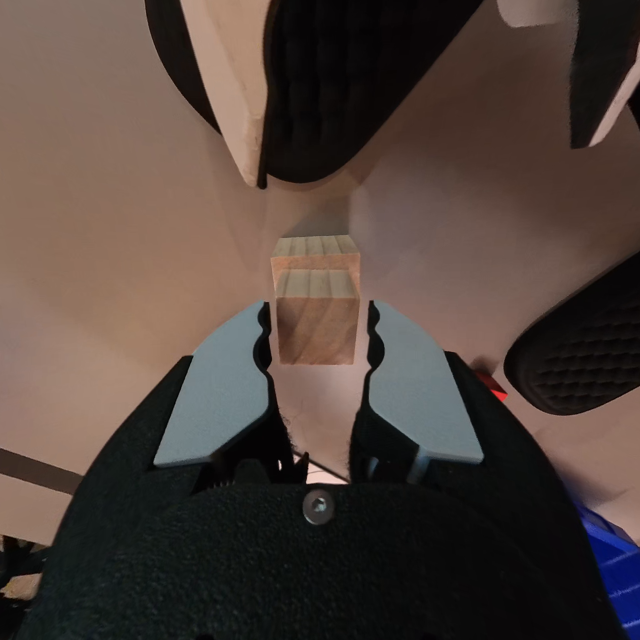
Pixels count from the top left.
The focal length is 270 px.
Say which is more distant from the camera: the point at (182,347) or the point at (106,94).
The point at (182,347)

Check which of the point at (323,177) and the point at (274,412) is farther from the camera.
The point at (323,177)

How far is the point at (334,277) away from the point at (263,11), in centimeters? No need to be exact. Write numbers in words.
Ten centimetres

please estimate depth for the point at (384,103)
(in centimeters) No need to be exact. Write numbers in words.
Fifteen centimetres

